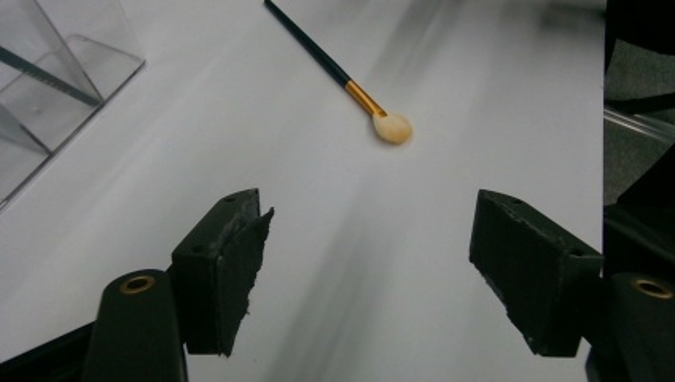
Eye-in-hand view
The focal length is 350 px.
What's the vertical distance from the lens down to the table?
0.170 m.

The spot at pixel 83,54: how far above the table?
0.033 m.

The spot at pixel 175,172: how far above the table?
0.000 m.

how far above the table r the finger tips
0.070 m.

